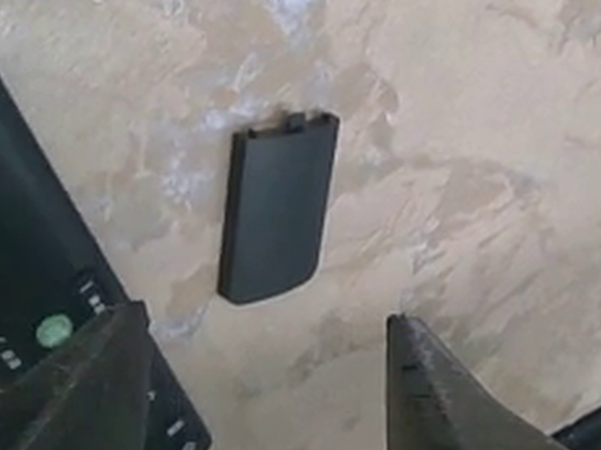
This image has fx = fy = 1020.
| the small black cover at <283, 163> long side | 5.9 centimeters |
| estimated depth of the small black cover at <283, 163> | 30.1 centimeters |
